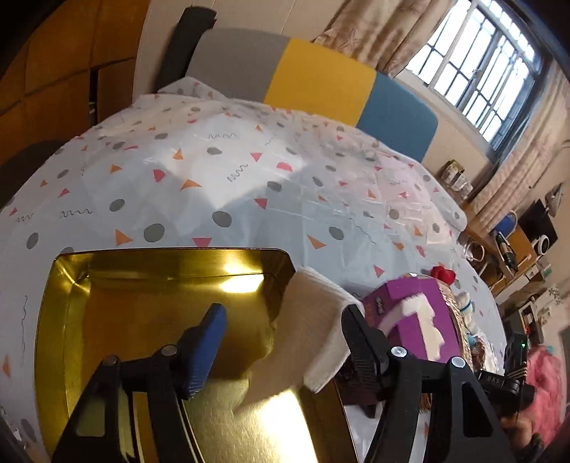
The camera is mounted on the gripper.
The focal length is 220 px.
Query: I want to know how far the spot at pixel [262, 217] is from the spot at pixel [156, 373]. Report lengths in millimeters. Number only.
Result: 300
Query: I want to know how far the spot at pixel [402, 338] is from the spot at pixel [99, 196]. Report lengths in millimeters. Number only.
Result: 433
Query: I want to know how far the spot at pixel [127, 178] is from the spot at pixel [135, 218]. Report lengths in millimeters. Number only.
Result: 98
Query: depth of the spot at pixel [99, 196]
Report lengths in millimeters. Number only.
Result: 255
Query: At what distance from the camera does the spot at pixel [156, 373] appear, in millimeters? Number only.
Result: 59
